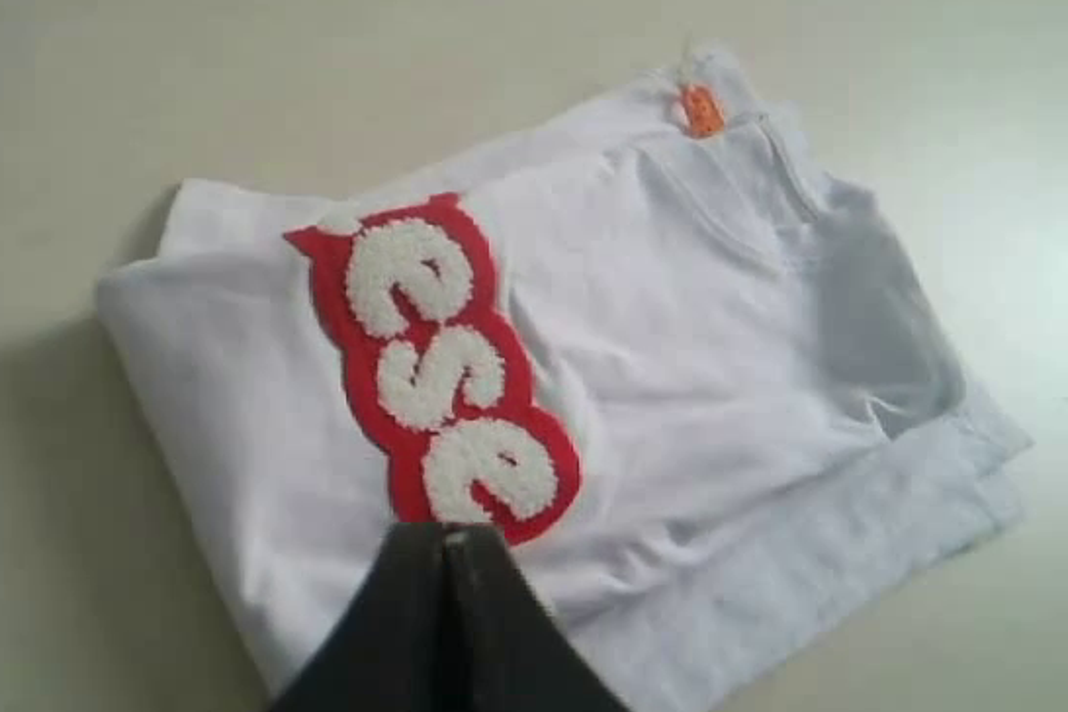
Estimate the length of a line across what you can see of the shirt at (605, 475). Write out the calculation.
Actual size ≈ 23.3 cm
Edges: (463, 155), (710, 709)
Size in the image = √((710 − 463)² + (709 − 155)²) = 607 px
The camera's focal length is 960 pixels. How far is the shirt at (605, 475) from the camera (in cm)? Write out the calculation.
Depth = focal length × actual size / size in the image = 960 × 23.3 / 607 = 36.9 cm
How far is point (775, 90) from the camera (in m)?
0.486
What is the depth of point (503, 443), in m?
0.331
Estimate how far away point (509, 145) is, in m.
0.416
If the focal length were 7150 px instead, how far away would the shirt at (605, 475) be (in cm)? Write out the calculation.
Depth = focal length × actual size / size in the image = 7150 × 23.3 / 607 = 274.5 cm
